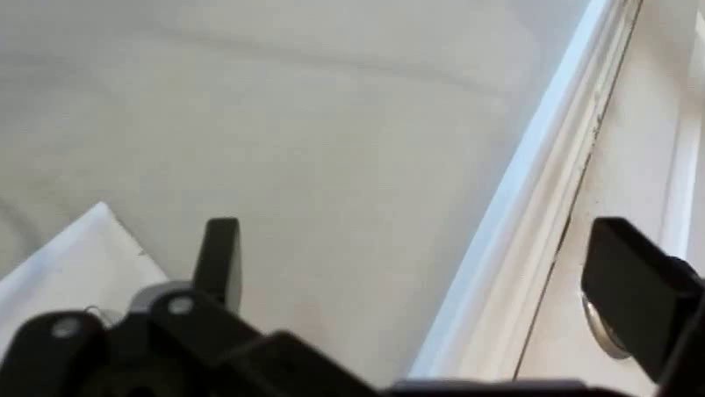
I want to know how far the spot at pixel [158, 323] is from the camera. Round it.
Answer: Approx. 4 inches.
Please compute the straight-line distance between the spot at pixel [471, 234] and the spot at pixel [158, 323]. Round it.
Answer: Approx. 11 inches.
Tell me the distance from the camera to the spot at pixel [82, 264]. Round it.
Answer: Approx. 8 inches.
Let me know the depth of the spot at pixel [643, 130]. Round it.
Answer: Approx. 26 inches.
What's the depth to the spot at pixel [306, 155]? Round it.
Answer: Approx. 12 inches.
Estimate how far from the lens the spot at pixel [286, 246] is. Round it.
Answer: Approx. 11 inches.
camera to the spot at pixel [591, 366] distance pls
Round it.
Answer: Approx. 17 inches.
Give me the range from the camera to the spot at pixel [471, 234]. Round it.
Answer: Approx. 15 inches.
